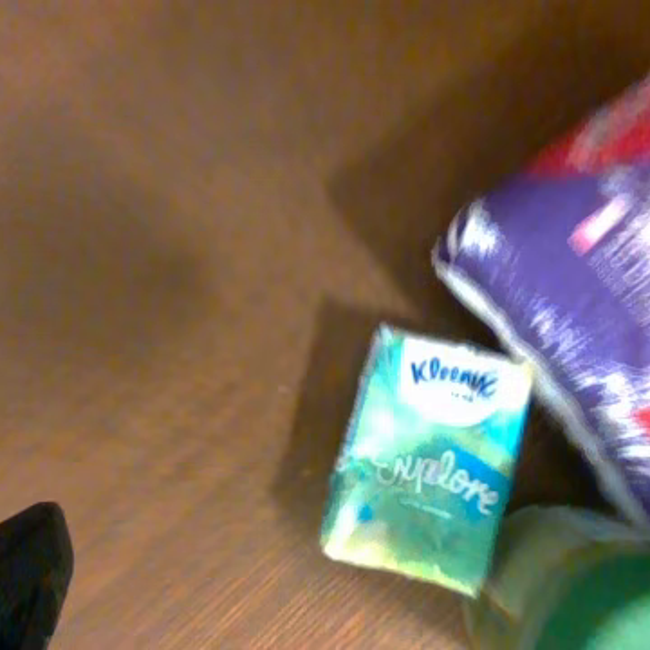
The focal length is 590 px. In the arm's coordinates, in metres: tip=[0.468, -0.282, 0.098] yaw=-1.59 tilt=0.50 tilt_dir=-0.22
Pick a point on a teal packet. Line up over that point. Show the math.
Teal packet: pixel (423, 475)
Where the gripper would land: (326, 439)
Offset right in the picture ≈ 0.029 m
Offset up in the picture ≈ -0.007 m
Picture right, in the arm's axes = (cos(yaw), sin(yaw)) = (cos(-1.59), sin(-1.59)) = (-0.019, -1.000)
Picture up, in the arm's axes = (-sin(yaw), cos(yaw)) = (1.000, -0.019)
Move = offset right × picture right + offset up × picture up = 0.029 × (-0.019, -1.000) + (-0.007) × (1.000, -0.019) = (-0.008, -0.029) m
Target = tip + move = (0.468, -0.282) + (-0.008, -0.029) = (0.460, -0.311) m
Length of the move = √((-0.008)² + (-0.029)²) = 0.030 m
Lined up already (within 0.02 m)? 0.030 ≥ 0.02, so no
